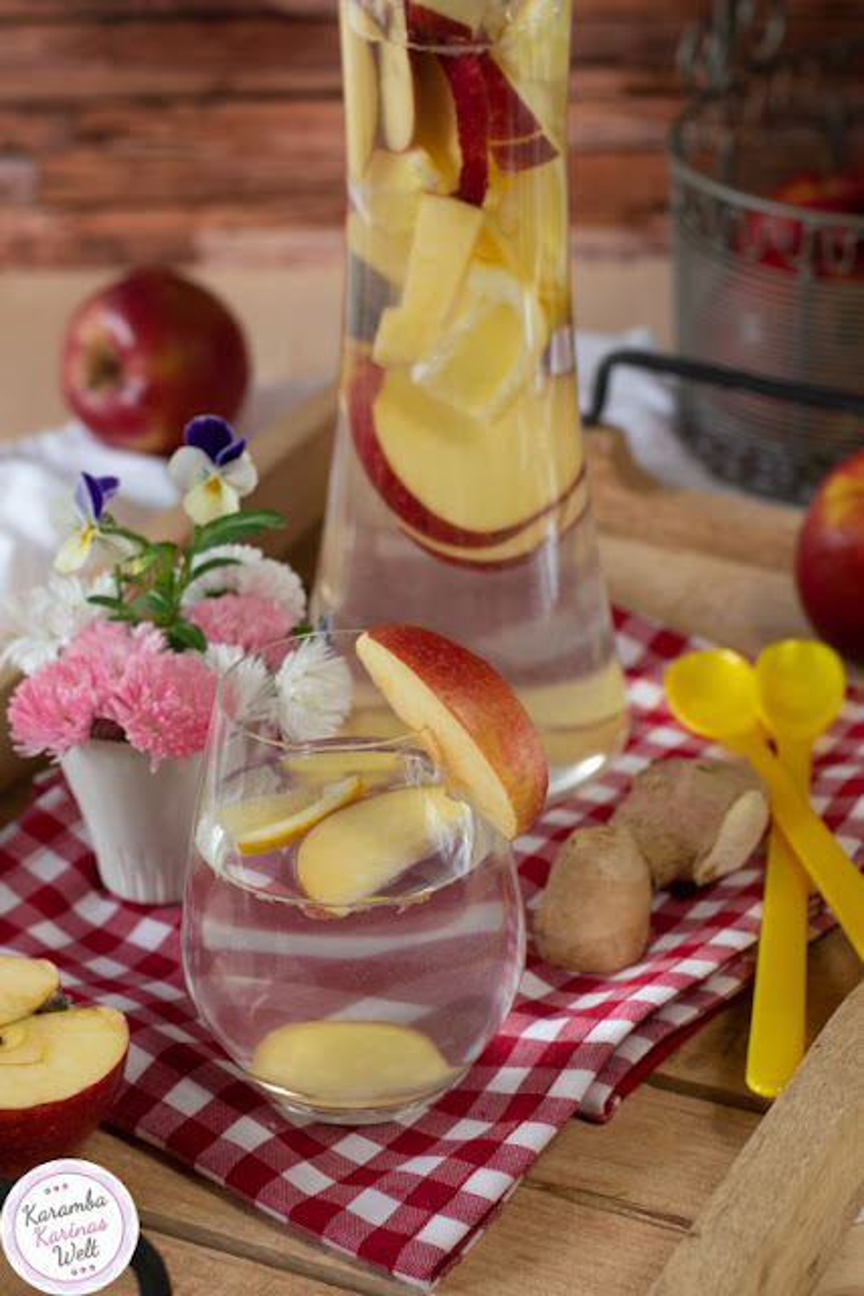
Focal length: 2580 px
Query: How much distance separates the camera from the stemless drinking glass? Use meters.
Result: 0.585
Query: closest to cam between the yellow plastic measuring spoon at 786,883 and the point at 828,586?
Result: yellow plastic measuring spoon at 786,883
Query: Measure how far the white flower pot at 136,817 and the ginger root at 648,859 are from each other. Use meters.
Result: 0.139
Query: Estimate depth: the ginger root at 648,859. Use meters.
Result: 0.702
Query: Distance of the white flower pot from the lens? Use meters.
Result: 0.698
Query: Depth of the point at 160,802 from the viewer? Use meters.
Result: 0.697
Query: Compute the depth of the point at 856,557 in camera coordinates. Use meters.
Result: 0.800
